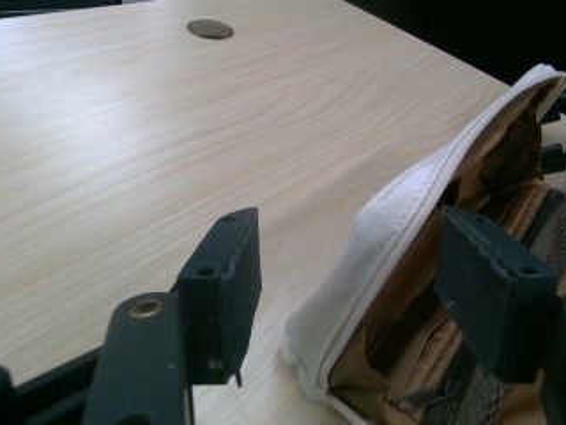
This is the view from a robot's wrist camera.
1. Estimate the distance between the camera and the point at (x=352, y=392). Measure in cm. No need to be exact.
around 16cm
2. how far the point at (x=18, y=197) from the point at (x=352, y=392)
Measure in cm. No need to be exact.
around 21cm
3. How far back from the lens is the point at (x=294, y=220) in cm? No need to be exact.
around 25cm
